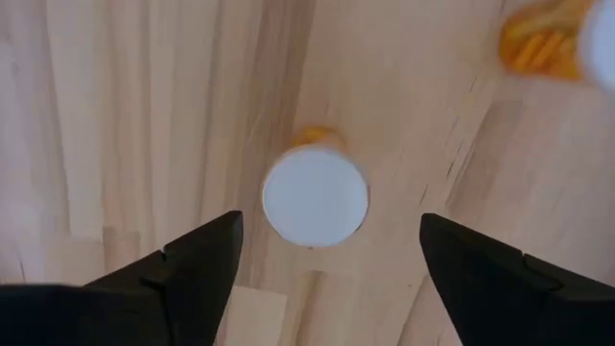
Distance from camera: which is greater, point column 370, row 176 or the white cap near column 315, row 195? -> That's point column 370, row 176.
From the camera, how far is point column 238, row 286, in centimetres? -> Roughly 23.4 cm.
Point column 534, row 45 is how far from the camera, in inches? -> Maybe 6.2 in.
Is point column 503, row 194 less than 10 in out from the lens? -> Yes.
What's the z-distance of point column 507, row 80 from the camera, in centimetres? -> I'd estimate 17.9 cm.
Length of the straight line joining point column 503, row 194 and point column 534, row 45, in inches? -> It comes to 3.6 in.
